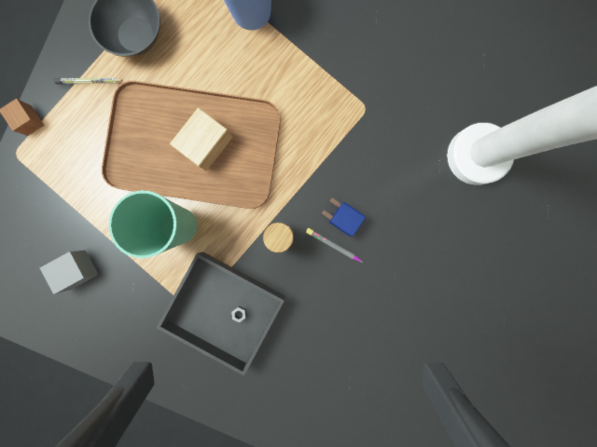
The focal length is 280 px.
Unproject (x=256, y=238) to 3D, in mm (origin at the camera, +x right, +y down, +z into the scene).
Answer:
(-64, 24, 435)

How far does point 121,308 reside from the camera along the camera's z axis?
433 millimetres

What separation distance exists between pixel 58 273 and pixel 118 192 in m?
0.139

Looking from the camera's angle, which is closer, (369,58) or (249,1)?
(249,1)

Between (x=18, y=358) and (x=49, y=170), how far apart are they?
43.95 inches

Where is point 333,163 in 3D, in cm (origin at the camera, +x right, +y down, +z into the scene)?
(5.4, -9.3, 43.7)

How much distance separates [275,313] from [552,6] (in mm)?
634

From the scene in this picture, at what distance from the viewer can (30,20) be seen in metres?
1.113

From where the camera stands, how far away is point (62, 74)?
17.40 inches

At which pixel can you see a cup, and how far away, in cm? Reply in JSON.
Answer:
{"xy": [149, 224], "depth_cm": 40.3}

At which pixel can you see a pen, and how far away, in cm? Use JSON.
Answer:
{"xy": [332, 244], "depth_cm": 42.6}

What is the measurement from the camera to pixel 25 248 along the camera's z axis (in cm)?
43.6

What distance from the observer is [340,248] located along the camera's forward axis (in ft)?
1.399

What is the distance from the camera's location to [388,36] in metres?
0.442

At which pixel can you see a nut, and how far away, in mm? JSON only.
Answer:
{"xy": [238, 318], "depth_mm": 423}

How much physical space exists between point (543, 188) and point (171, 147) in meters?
0.575

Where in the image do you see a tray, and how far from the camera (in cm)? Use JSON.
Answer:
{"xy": [214, 308], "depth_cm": 42.9}

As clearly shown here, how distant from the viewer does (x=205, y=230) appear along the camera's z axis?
17.11 inches

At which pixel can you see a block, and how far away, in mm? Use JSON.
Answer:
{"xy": [201, 139], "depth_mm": 399}

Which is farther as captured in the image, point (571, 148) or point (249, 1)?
point (571, 148)

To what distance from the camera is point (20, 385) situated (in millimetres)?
1080

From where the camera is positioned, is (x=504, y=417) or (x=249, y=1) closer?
(x=249, y=1)

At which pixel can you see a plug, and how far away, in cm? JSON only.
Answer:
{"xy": [345, 218], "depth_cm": 41.0}
